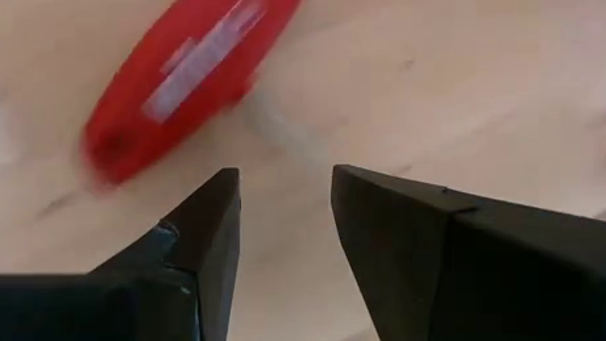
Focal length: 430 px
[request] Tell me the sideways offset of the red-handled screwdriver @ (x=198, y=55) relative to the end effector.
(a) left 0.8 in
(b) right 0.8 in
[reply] a
